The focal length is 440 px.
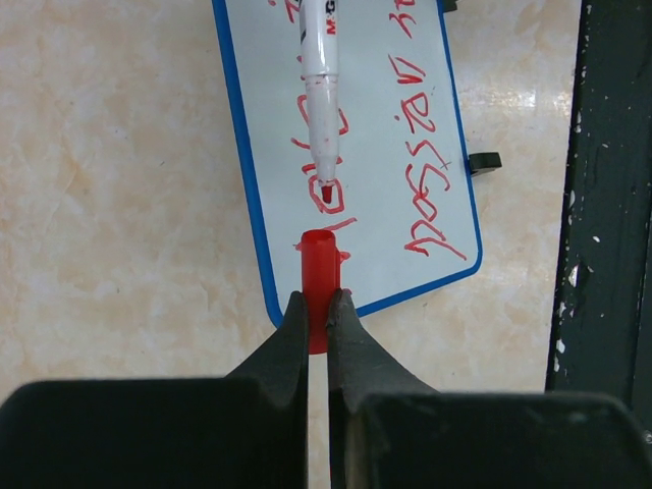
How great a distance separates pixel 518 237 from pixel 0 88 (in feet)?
1.691

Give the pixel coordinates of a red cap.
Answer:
(318, 268)

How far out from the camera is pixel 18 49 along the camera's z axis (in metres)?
0.429

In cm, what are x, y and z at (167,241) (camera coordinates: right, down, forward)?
(-15.0, -0.2, 41.5)

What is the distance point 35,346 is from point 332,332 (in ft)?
1.467

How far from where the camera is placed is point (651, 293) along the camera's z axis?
0.362 meters

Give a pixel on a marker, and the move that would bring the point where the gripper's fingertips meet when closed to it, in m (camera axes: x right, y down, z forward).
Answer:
(320,112), offset (0.000, -0.054, -0.033)

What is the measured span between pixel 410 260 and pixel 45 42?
41.3 centimetres

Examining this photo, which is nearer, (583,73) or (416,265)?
(416,265)

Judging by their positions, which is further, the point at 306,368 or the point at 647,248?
the point at 647,248

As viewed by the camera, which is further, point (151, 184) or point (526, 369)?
point (151, 184)

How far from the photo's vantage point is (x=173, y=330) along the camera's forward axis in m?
0.417

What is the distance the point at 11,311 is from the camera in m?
0.436

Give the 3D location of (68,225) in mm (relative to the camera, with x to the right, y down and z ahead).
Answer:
(-252, -18, 427)

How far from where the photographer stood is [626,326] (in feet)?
1.203

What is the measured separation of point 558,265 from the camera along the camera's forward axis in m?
0.379

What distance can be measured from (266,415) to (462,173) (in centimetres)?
33.9

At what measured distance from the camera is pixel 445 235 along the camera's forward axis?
12.88 inches

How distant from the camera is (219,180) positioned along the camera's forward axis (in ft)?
1.338
